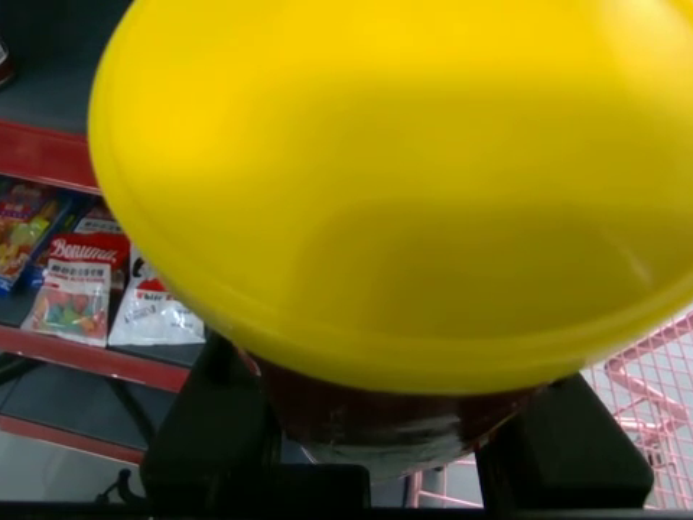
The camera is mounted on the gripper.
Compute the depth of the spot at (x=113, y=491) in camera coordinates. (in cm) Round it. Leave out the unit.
101
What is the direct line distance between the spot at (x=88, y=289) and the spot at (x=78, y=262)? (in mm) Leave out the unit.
47
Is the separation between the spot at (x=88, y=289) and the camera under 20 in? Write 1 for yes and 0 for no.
0
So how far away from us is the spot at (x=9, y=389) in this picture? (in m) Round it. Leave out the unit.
1.00
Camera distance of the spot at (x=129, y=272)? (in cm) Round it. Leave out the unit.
71
